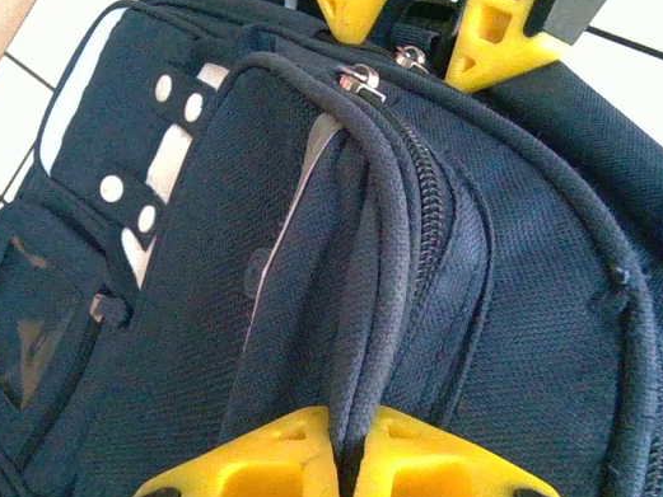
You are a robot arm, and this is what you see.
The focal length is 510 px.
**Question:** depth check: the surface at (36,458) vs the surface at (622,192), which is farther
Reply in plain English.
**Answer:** That would be the surface at (36,458).

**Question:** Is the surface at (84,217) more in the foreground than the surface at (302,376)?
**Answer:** No.

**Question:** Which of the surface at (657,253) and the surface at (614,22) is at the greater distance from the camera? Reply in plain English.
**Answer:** The surface at (614,22) is further away.

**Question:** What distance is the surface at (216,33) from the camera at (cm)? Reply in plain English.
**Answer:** Maybe 25.6 cm.

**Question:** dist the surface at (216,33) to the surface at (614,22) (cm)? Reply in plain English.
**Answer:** I get 20.7 cm.

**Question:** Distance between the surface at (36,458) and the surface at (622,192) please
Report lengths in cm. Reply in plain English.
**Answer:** Best guess: 30.8 cm.

